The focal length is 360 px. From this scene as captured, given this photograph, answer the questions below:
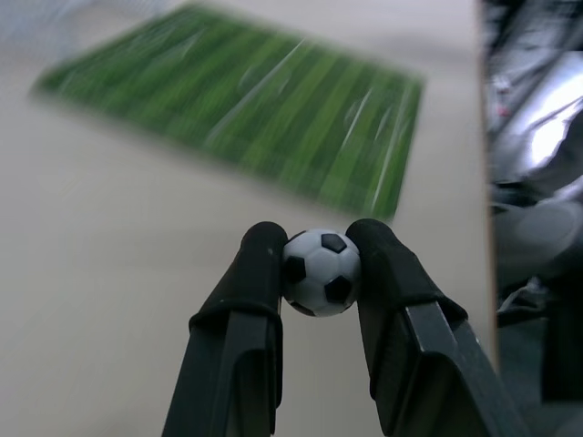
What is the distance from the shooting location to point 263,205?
0.640 ft

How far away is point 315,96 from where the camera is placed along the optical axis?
0.897 ft

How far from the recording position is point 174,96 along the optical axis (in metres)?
0.249

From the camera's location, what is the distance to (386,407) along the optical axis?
6.8 centimetres

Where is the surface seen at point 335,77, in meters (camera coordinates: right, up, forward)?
(0.037, 0.119, 0.298)

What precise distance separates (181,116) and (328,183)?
0.352 ft

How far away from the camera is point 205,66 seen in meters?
0.283

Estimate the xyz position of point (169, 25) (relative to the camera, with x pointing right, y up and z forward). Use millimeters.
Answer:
(-110, 176, 321)

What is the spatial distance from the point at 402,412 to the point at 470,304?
12.7 centimetres

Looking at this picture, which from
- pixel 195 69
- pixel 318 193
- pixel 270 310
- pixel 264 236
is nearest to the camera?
pixel 270 310

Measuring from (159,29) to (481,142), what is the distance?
0.284m

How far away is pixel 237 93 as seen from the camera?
0.263 meters

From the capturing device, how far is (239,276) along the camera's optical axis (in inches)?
2.76

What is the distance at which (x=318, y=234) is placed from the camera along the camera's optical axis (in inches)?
3.45

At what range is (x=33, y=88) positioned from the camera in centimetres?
23.5

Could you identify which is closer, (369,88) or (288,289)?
(288,289)

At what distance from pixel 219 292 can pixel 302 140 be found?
18.2cm

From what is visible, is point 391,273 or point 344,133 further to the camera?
point 344,133

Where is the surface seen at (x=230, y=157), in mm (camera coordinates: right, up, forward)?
(-37, 38, 216)

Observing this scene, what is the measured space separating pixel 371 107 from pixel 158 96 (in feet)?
0.508

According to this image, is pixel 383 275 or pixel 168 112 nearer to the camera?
pixel 383 275

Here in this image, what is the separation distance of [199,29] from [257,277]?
1.062 feet

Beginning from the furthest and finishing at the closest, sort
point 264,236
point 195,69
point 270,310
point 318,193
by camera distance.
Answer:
1. point 195,69
2. point 318,193
3. point 264,236
4. point 270,310
